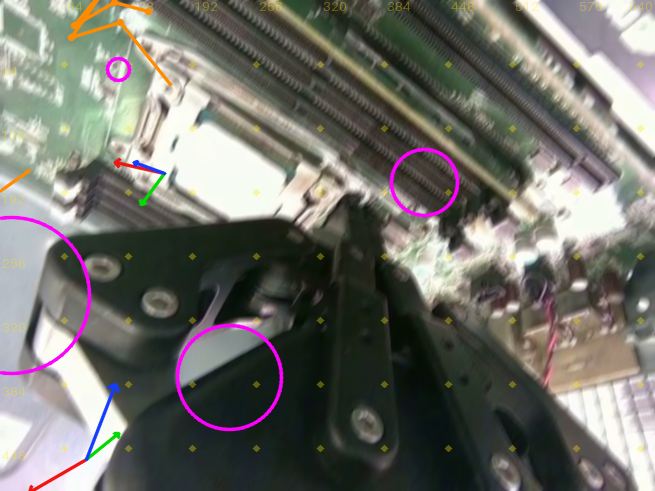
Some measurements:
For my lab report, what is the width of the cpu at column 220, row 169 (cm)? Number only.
4
